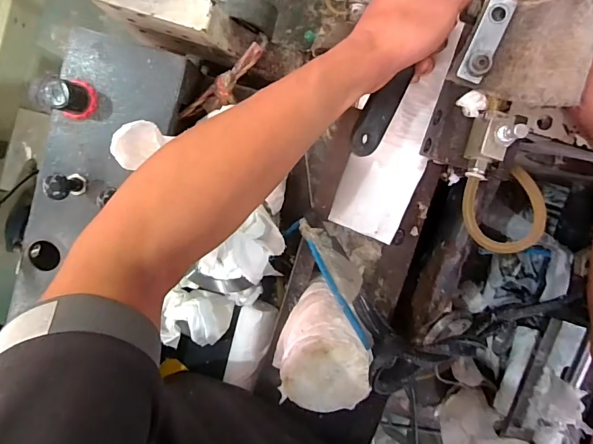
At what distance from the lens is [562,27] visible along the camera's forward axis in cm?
25.6

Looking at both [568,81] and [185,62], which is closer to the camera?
[568,81]

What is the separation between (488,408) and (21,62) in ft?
2.818

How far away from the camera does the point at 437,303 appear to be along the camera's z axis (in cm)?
39.6

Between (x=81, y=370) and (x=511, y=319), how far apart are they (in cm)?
44.7

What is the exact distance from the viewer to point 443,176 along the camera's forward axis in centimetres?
40.3

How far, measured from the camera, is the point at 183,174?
0.242m

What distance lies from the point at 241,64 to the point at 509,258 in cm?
47.2

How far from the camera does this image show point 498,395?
23.00 inches

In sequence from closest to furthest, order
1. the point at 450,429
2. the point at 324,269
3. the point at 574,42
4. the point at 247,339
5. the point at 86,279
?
the point at 86,279 < the point at 574,42 < the point at 324,269 < the point at 247,339 < the point at 450,429

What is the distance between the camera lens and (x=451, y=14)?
29.8 centimetres

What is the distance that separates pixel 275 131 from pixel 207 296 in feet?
0.912

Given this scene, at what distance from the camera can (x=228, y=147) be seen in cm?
25.2

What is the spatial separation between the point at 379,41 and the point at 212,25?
16.7 cm

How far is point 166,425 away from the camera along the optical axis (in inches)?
11.94

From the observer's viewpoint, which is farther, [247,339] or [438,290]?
[247,339]

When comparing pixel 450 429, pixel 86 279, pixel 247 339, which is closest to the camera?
pixel 86 279

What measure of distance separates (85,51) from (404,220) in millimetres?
345

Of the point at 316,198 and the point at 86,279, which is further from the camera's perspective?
the point at 316,198

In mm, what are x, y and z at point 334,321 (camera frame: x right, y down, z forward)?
(33, 87, 363)

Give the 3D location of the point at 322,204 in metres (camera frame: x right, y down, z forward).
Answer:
(0.025, -0.018, 0.397)

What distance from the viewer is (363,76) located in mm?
286

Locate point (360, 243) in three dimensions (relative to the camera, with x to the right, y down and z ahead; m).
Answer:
(0.064, 0.021, 0.412)
